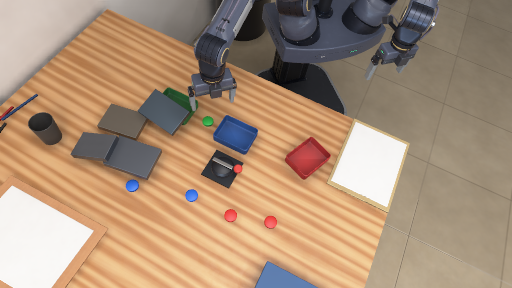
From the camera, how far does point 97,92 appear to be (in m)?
1.312

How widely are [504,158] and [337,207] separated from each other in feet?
5.473

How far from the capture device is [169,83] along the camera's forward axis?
1364 millimetres

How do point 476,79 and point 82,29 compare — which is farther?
point 476,79

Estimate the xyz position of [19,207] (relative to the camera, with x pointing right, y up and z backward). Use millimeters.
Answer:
(-699, -188, -1072)

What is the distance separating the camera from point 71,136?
1216 mm

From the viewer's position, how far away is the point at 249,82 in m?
1.404

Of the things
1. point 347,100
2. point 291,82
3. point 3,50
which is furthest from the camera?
point 347,100

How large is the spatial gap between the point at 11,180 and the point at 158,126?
0.471 m

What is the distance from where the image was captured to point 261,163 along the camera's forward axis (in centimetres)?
123.7

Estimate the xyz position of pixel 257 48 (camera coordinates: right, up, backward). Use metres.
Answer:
(0.010, 0.659, -2.502)

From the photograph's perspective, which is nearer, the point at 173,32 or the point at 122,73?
the point at 122,73

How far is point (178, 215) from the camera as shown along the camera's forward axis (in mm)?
1120

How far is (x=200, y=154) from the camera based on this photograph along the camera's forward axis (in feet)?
4.037

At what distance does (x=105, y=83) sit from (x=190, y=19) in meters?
1.132

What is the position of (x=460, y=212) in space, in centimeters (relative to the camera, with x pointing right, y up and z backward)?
(115.0, -38.5, -204.0)

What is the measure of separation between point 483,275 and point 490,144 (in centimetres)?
85.3

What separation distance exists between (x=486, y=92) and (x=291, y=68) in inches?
59.58

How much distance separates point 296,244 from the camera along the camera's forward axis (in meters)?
1.112

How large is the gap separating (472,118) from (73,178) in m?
2.369

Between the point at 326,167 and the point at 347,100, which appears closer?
the point at 326,167

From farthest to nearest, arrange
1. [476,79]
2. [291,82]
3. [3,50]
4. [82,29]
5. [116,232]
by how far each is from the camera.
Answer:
[476,79] > [291,82] > [82,29] > [3,50] > [116,232]

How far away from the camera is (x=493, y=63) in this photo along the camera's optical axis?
266.1 cm
